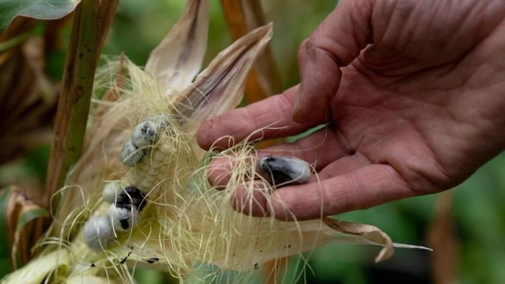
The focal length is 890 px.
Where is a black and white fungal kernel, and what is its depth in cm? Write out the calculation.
Pixel: (284, 170)
Edge pixels: (258, 167), (310, 174)
Apparent size = √((310 - 258)² + (174 - 167)²) = 52 px
Real size ≈ 2.4 cm
Depth = focal length × real size / apparent size = 890 × 2.4 / 52 = 41.1 cm
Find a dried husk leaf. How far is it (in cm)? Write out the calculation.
Pixel: (222, 79)
Edge pixels: (183, 129), (270, 24)
Apparent size = √((270 - 183)² + (129 - 24)²) = 136 px
Real size ≈ 6.9 cm
Depth = focal length × real size / apparent size = 890 × 6.9 / 136 = 45.2 cm
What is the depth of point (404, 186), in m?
0.43
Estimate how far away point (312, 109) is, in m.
0.44
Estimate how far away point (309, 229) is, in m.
0.42
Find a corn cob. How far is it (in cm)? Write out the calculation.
Pixel: (136, 182)
Edge pixels: (95, 250), (169, 118)
Apparent size = √((169 - 95)² + (250 - 118)²) = 151 px
Real size ≈ 7.3 cm
Depth = focal length × real size / apparent size = 890 × 7.3 / 151 = 43.0 cm
